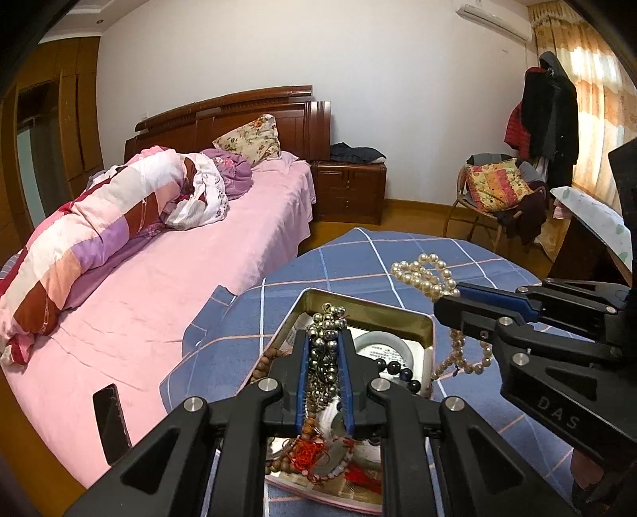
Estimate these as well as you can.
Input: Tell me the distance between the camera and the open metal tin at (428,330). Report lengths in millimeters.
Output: Roughly 235 millimeters from the viewpoint.
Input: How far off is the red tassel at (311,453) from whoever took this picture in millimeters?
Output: Somewhere near 144 millimeters.
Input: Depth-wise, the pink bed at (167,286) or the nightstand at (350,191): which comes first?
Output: The pink bed is the nearer one.
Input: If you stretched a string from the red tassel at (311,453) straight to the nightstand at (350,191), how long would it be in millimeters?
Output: Approximately 1674 millimeters.
